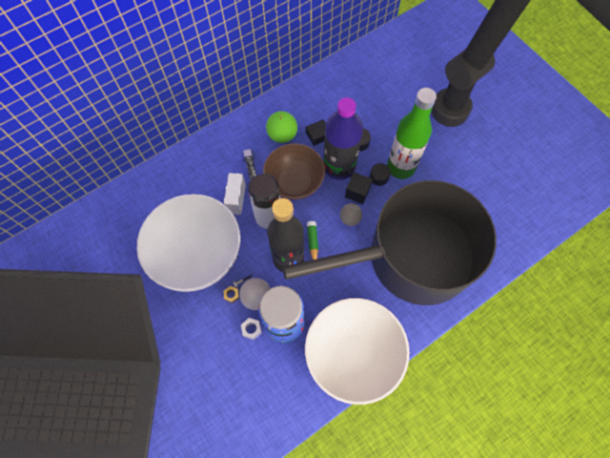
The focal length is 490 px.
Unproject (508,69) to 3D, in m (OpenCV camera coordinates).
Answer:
(0.454, -0.356, 1.093)

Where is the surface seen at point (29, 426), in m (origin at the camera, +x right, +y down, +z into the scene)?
(-0.457, 0.326, 0.810)

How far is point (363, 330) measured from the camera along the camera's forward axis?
87.2cm

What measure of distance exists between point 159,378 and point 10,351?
25.8 cm

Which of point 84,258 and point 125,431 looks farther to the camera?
point 84,258

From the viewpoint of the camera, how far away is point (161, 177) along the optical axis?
0.99m

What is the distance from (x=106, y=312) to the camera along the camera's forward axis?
775 millimetres

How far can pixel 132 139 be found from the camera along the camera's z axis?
3.971ft

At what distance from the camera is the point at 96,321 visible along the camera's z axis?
2.582 ft

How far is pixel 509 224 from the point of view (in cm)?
95.3

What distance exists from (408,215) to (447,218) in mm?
76

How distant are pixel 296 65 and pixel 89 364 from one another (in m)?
0.94

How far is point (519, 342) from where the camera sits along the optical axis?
1682 mm

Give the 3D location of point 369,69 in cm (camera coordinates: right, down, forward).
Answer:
(14.4, -35.7, 109.5)

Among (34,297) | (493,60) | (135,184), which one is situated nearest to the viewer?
(34,297)

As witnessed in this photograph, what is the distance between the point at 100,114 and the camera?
3.545ft

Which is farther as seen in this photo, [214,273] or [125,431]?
[214,273]

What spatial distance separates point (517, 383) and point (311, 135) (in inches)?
46.10

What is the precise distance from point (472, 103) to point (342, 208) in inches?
14.39

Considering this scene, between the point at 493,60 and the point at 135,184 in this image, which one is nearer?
the point at 493,60

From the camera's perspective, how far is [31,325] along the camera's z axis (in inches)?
31.48

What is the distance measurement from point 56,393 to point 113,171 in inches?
24.08

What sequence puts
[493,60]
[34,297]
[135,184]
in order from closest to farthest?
[34,297]
[493,60]
[135,184]
